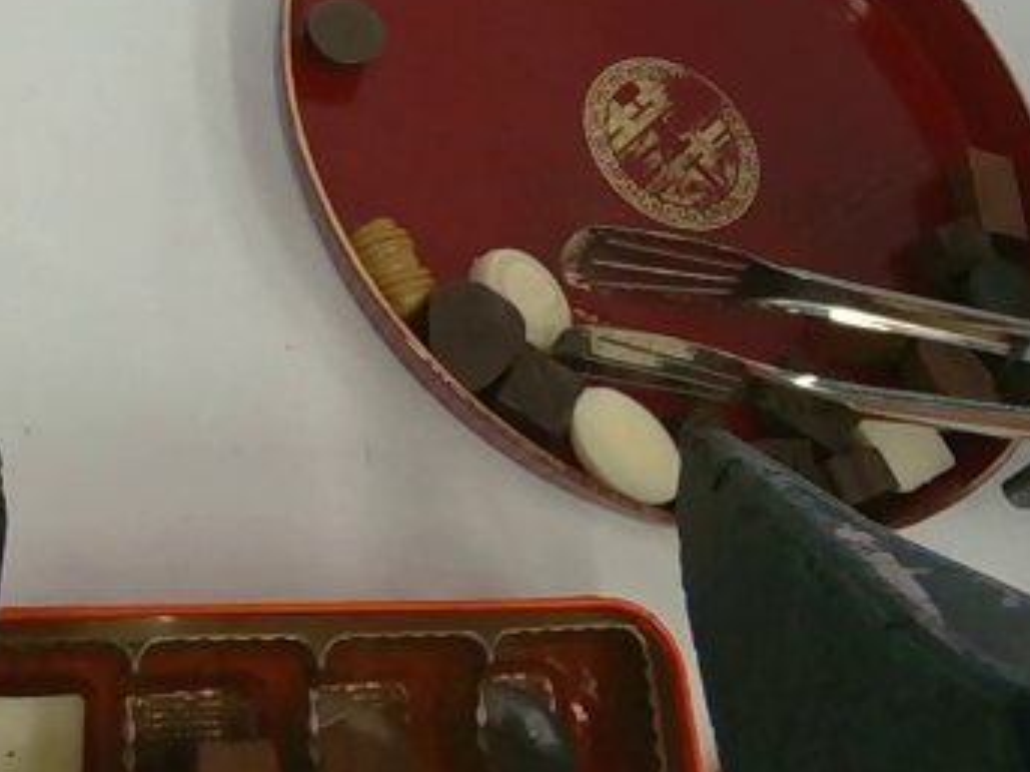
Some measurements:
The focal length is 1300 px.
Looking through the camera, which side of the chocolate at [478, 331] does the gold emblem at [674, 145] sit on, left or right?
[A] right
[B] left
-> [A]
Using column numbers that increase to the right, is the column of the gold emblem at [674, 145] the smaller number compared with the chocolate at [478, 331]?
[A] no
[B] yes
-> [A]
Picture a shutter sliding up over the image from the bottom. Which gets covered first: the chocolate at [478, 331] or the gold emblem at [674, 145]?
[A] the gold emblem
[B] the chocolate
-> [B]
